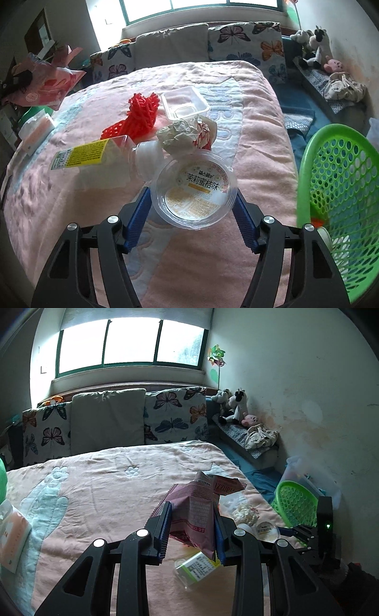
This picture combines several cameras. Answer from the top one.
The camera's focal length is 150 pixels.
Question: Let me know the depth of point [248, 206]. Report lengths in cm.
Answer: 8.8

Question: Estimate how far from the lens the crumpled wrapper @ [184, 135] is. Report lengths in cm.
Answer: 13.5

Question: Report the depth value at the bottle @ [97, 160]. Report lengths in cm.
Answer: 12.4

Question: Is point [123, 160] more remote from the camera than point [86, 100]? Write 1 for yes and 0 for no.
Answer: 0

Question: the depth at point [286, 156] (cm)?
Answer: 15.0

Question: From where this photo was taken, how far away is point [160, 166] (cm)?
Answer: 12.7

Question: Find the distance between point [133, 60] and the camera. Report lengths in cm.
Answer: 97.2

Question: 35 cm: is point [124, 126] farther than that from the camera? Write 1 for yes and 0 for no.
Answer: 0

